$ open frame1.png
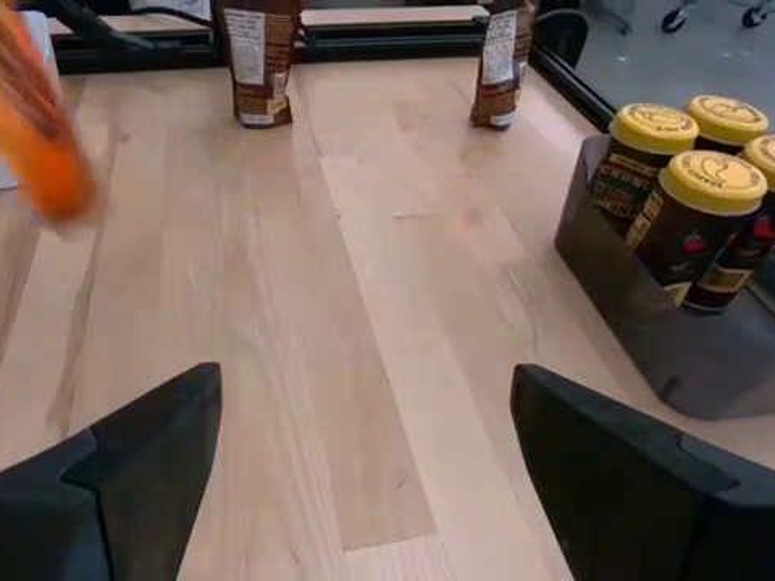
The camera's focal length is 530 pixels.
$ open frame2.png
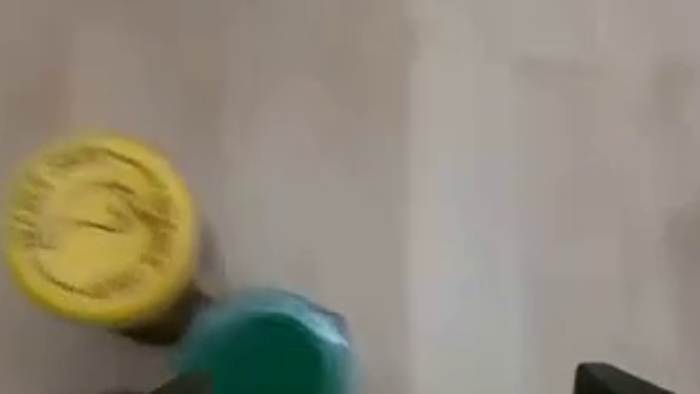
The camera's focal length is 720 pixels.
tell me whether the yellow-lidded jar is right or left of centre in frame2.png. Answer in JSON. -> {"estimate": "left"}
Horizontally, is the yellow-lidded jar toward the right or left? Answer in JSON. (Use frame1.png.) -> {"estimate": "right"}
